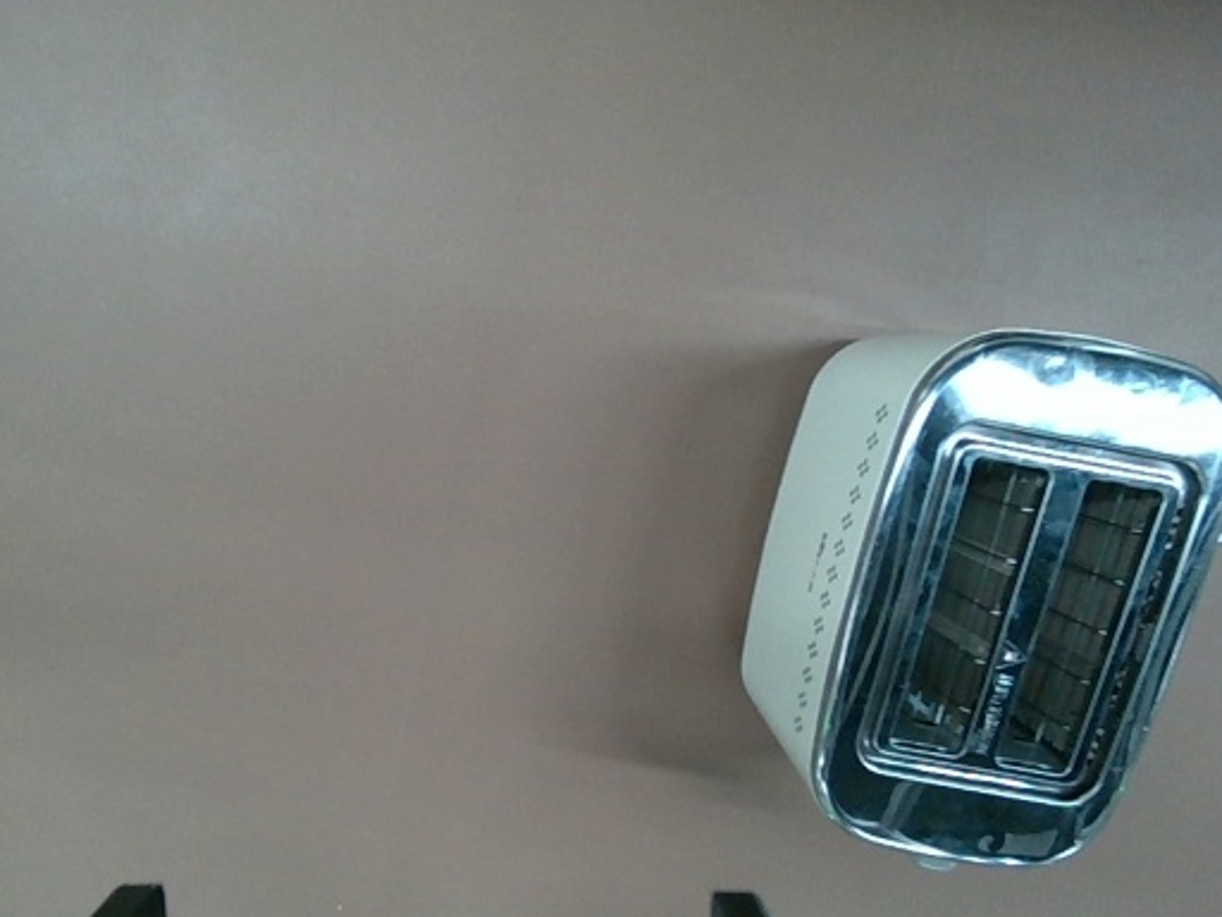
How much is the width of the toaster at (996, 517)? -> Probably around 21.2 cm.
What's the camera depth reading for the toaster at (996, 517)? -> The camera is 44.1 cm from the toaster at (996, 517).
